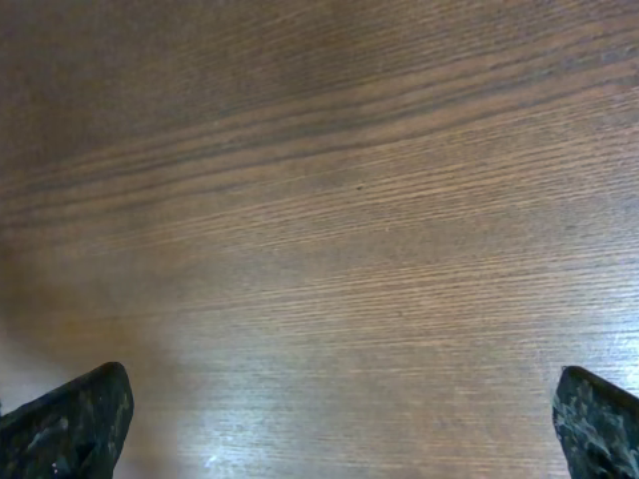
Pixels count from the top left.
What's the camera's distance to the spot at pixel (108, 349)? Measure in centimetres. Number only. 30.4
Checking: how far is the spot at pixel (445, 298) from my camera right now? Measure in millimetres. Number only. 210
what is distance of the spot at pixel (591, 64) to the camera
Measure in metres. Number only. 0.166
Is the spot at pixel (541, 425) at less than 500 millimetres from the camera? yes
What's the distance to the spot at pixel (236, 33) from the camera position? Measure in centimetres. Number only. 21.7
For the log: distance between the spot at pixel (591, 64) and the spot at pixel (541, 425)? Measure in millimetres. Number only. 168
